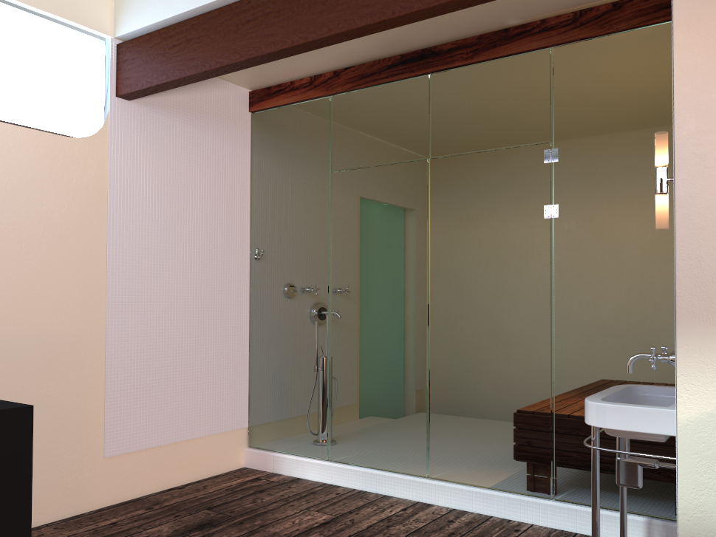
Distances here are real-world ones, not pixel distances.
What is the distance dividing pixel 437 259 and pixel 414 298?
10.0 inches

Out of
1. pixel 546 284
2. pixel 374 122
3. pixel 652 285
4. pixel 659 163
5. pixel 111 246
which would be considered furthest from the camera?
pixel 374 122

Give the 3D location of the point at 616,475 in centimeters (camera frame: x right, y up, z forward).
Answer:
(99, -79, 246)

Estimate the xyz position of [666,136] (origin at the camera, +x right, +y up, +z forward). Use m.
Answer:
(1.05, 0.45, 2.23)

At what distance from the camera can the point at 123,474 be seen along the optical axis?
3.56 meters

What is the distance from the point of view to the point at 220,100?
425cm

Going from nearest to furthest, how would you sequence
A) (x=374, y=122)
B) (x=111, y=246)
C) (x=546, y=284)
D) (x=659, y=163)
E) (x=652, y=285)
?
(x=659, y=163)
(x=652, y=285)
(x=546, y=284)
(x=111, y=246)
(x=374, y=122)

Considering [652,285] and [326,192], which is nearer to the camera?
[652,285]

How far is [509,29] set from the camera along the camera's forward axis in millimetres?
3430

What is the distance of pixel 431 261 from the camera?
3.59 metres

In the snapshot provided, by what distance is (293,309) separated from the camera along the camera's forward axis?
414cm

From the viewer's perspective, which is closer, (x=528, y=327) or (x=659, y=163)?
(x=659, y=163)

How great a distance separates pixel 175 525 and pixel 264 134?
2474 mm

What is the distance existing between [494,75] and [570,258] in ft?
3.48

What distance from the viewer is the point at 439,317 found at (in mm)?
3544

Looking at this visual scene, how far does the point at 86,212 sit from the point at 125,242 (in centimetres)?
27

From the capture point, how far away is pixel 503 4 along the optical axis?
3215mm

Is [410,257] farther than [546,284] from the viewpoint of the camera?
Yes

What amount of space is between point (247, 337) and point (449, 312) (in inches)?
58.9

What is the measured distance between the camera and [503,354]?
3.33 meters

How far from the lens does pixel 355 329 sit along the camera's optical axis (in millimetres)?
3860

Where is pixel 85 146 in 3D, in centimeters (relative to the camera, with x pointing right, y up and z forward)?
(-141, 63, 344)

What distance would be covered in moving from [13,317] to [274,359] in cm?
160
